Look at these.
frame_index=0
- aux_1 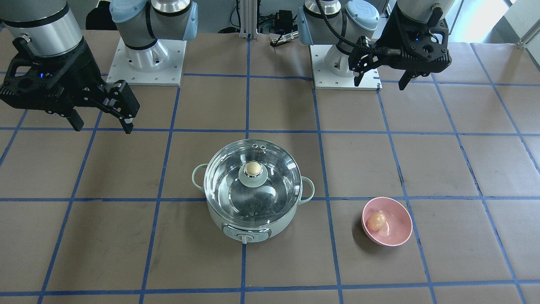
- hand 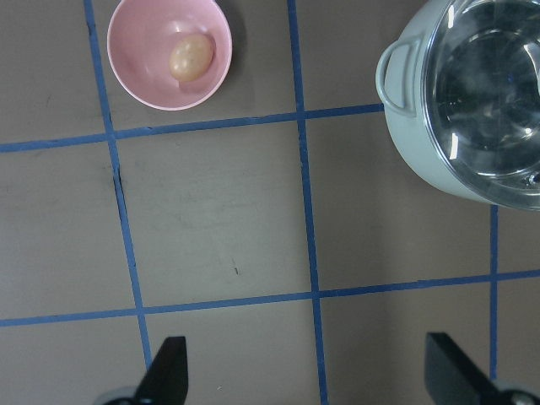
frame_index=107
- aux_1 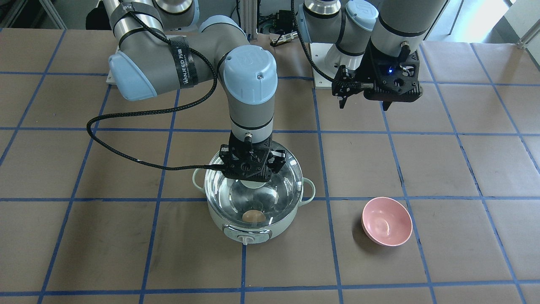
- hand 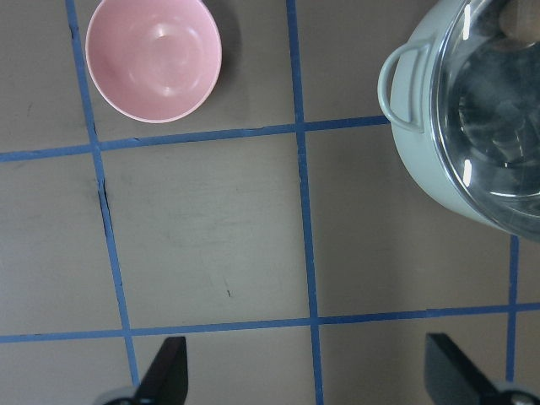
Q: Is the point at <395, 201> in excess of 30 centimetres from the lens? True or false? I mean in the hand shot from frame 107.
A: True.
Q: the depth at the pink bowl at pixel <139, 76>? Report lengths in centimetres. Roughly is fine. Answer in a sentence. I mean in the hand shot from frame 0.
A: The picture puts the pink bowl at pixel <139, 76> at a depth of 45 centimetres.
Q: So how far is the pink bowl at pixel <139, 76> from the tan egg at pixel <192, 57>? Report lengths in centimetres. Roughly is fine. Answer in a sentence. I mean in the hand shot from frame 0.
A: The distance from the pink bowl at pixel <139, 76> to the tan egg at pixel <192, 57> is 7 centimetres.
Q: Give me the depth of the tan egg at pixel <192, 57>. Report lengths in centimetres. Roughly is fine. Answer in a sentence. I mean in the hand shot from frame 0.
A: Seen from the camera, the tan egg at pixel <192, 57> lies at a depth of 43 centimetres.
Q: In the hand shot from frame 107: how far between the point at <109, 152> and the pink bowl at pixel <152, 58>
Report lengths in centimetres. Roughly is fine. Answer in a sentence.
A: distance from the point at <109, 152> to the pink bowl at pixel <152, 58> is roughly 12 centimetres
